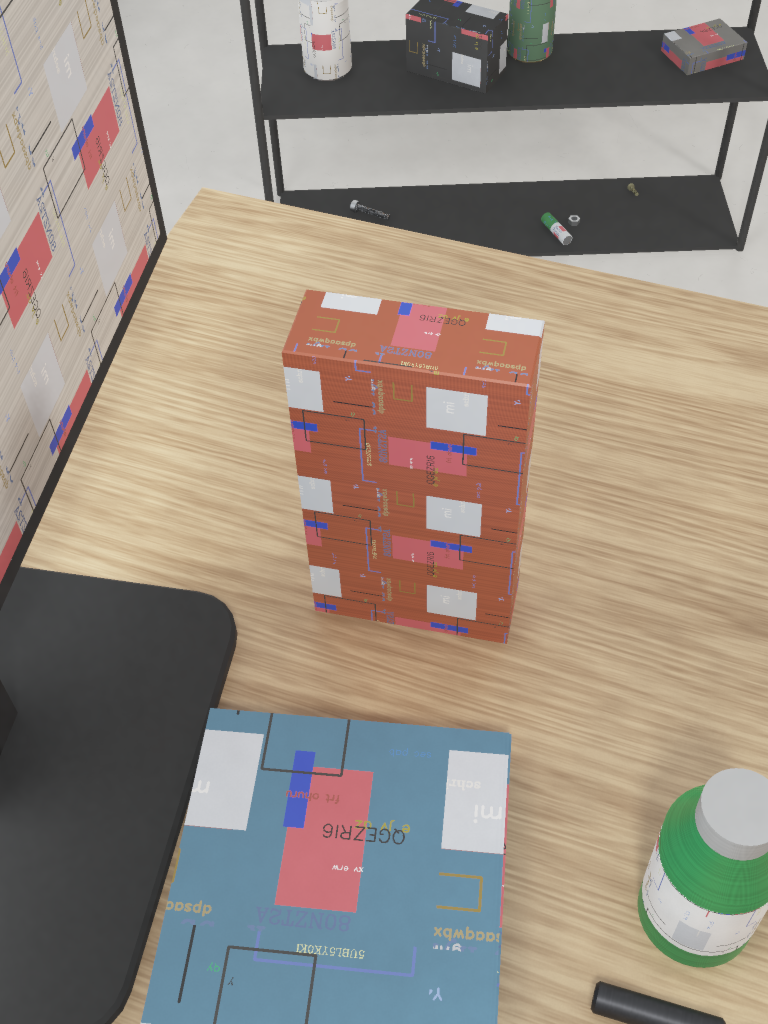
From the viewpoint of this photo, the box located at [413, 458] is 51.3 centimeters away.
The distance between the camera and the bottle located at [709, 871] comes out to 45.1 centimeters.
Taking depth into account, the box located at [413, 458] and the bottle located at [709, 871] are 19.8 centimeters apart.
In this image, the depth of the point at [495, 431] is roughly 48.9 centimeters.
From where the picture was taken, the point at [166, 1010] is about 48.0 centimeters away.
